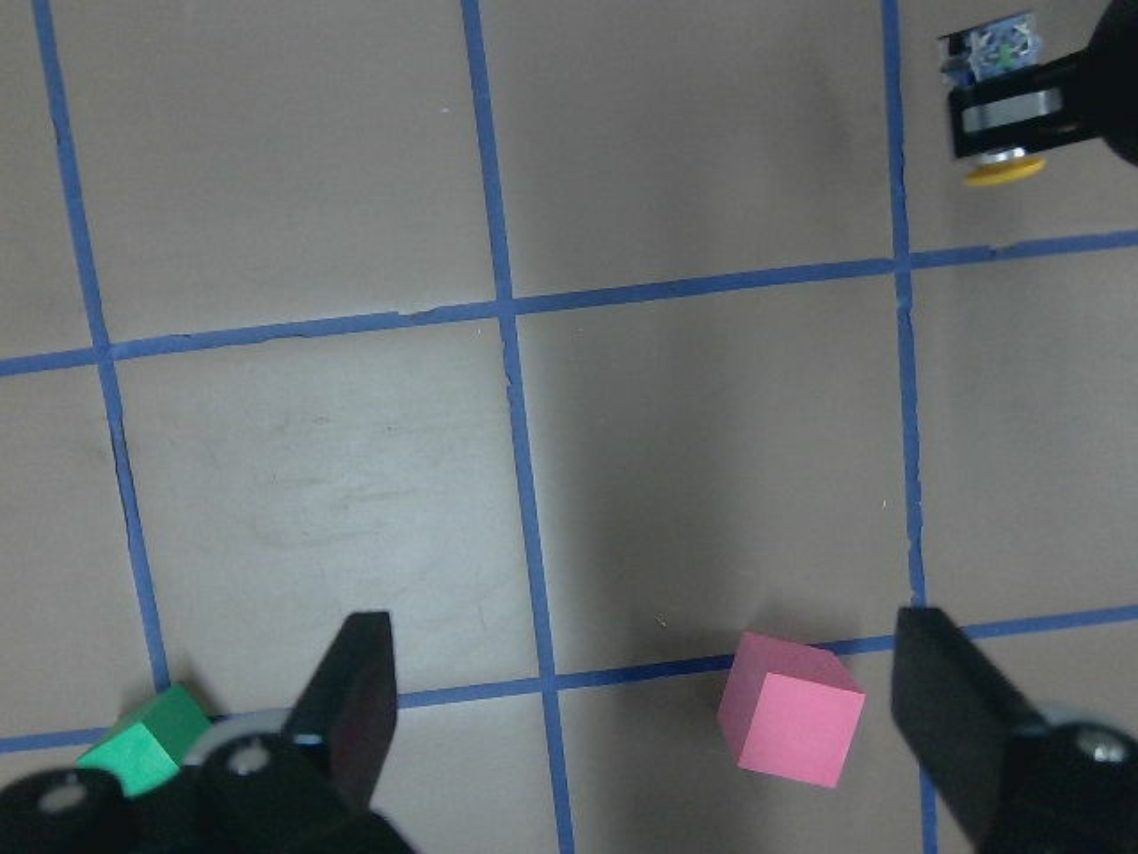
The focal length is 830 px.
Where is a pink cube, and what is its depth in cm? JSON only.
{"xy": [792, 703], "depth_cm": 47.3}
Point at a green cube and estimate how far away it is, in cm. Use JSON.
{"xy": [144, 748], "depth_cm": 47.3}
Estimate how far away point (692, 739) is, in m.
0.536
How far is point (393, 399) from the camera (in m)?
0.501
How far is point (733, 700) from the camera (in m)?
0.513
